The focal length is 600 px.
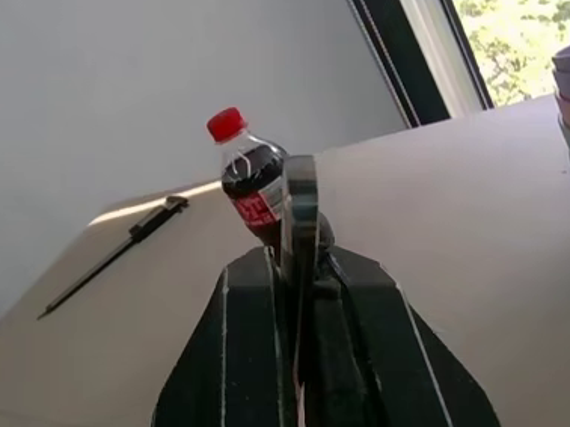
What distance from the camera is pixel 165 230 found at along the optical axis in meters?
0.776

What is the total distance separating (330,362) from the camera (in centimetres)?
6.9

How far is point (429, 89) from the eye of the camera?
84.7 cm

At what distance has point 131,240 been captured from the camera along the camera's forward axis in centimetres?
79.1

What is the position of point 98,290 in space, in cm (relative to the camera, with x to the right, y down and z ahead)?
(-23.0, 9.5, 71.8)

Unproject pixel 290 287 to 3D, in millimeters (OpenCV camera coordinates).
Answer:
(1, 10, 79)

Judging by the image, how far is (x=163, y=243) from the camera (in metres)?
0.744

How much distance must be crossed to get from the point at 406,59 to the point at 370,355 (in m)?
0.806

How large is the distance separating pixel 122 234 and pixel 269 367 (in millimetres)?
800

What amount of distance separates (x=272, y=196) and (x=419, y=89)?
0.450 m

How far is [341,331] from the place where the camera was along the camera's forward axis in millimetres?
74

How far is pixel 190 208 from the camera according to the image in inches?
30.98

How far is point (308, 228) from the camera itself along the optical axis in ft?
0.254

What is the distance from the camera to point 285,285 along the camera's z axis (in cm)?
8.0

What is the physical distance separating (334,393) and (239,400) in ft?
0.036

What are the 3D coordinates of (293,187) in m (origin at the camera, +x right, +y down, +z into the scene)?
(0.001, -0.004, 0.083)

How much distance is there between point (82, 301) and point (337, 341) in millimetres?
701
